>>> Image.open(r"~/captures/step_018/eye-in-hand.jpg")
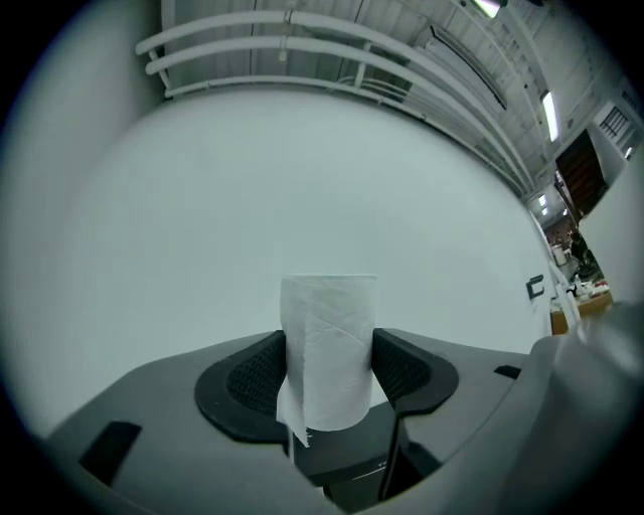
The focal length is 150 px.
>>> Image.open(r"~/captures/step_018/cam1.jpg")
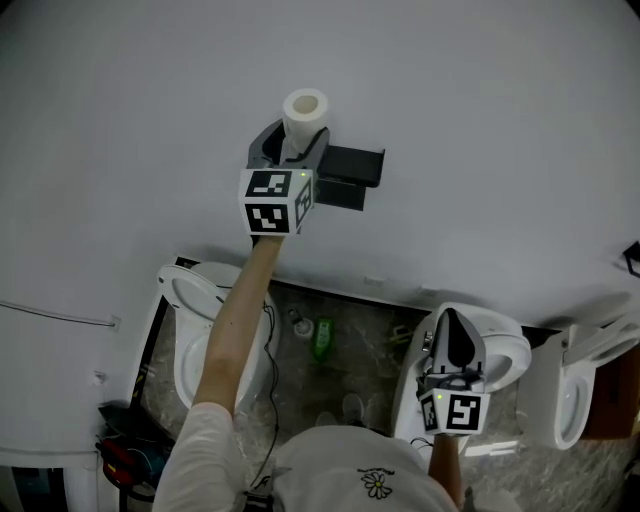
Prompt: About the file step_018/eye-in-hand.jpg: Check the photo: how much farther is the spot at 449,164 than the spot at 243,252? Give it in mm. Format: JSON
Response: {"answer_mm": 431}

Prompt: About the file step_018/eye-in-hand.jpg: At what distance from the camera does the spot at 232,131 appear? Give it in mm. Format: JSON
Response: {"answer_mm": 323}

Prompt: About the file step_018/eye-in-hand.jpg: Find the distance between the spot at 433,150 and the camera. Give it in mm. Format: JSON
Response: {"answer_mm": 654}

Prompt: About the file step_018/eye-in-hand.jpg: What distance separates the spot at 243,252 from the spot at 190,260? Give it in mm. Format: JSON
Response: {"answer_mm": 81}

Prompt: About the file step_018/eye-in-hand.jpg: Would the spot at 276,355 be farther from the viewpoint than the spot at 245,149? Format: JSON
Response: {"answer": false}

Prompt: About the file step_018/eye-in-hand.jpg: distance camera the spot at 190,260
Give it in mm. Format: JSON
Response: {"answer_mm": 177}

